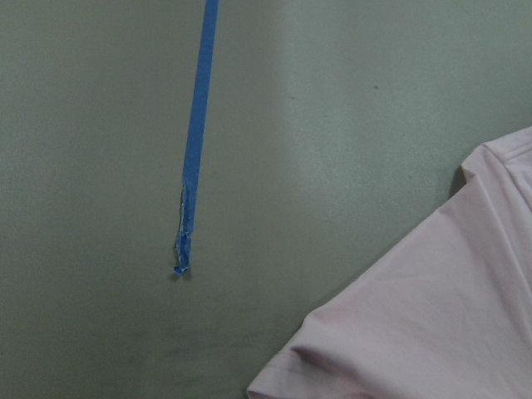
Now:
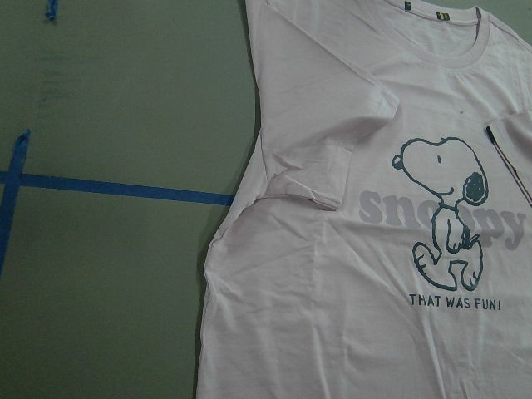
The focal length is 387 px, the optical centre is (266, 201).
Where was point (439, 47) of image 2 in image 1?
out of view
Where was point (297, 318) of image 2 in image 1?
out of view
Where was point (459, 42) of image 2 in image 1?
out of view
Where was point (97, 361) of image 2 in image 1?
out of view
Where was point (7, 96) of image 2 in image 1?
out of view
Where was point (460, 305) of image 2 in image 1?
out of view
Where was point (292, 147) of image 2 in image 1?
out of view
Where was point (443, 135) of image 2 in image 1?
out of view
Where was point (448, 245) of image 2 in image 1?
out of view
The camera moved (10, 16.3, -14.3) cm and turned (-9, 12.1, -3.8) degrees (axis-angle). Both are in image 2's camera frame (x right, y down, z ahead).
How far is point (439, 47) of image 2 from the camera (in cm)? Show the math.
Same point in image 1: out of view, so can't triangulate
Estimated depth ~ 47.0 cm
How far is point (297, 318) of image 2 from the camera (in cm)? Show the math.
Same point in image 1: out of view, so can't triangulate
Estimated depth ~ 33.6 cm
